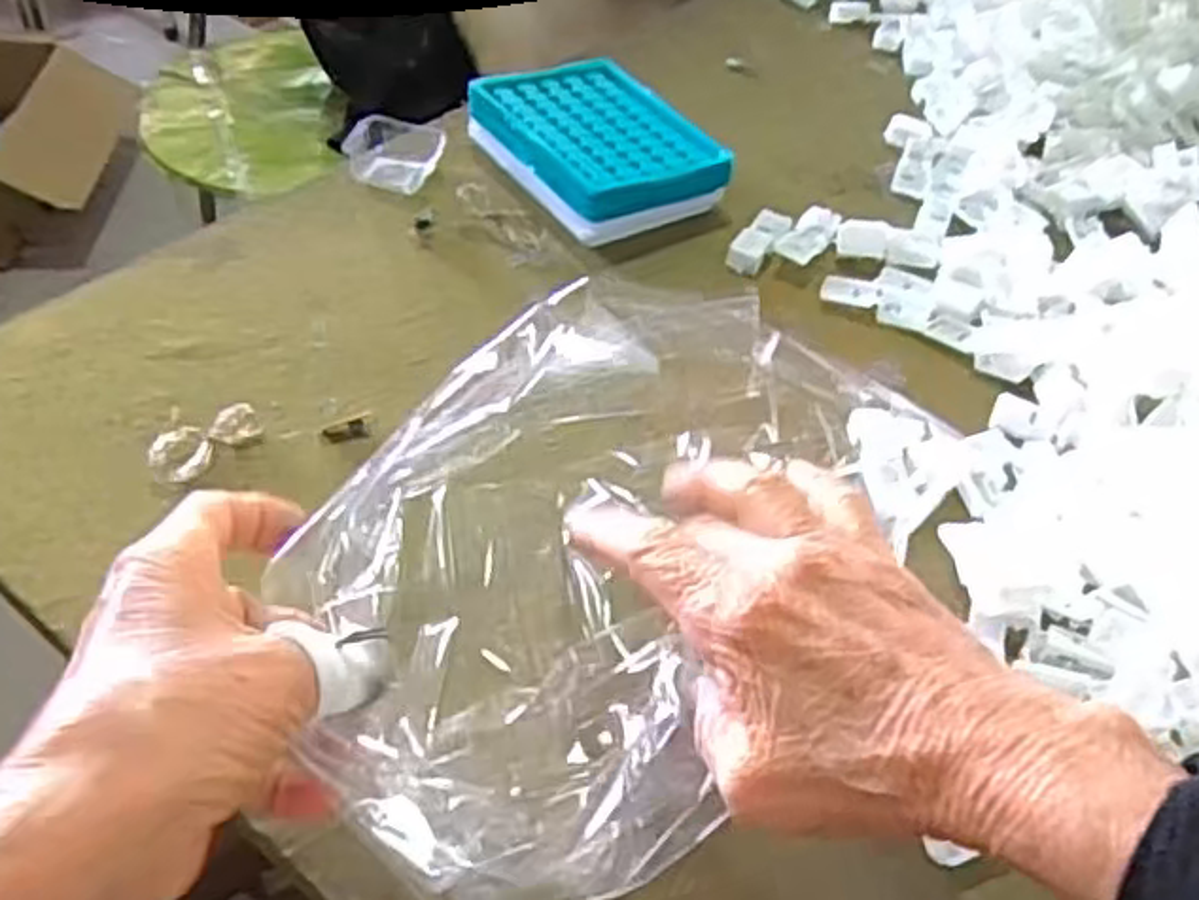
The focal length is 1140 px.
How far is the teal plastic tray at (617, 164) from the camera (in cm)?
64.8
